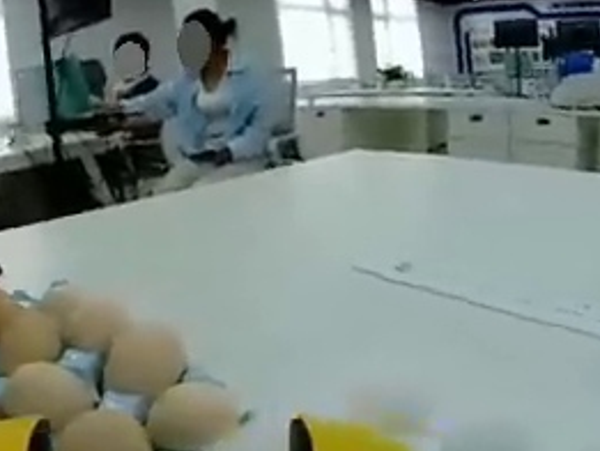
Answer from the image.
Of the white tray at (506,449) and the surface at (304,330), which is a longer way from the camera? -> the surface at (304,330)
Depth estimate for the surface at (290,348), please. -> 321 millimetres
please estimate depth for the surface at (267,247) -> 526 millimetres
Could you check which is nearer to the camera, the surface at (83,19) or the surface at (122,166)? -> the surface at (83,19)
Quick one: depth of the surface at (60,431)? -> 164 millimetres
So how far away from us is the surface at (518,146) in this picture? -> 2402 millimetres
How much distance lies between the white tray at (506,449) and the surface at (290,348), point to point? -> 176 millimetres
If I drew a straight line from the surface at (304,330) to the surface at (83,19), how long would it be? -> 1694 millimetres
